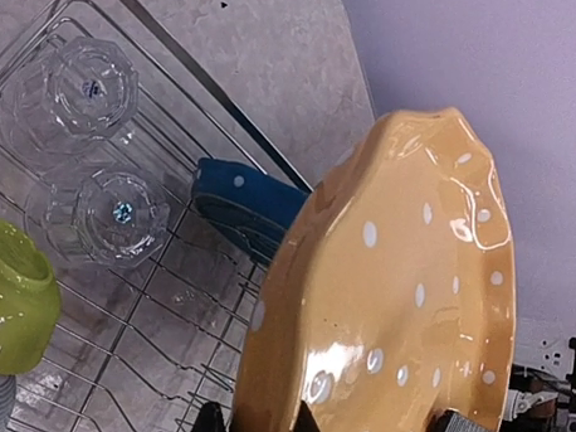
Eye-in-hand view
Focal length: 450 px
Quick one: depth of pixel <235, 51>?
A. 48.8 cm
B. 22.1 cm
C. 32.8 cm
A
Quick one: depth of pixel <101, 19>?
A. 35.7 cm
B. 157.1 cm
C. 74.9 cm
A
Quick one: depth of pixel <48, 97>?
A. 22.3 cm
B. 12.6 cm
A
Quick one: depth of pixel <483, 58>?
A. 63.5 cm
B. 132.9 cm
A
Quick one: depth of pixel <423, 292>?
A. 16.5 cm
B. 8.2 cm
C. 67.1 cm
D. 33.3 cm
A
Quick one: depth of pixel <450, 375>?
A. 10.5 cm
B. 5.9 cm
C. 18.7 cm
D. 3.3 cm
C
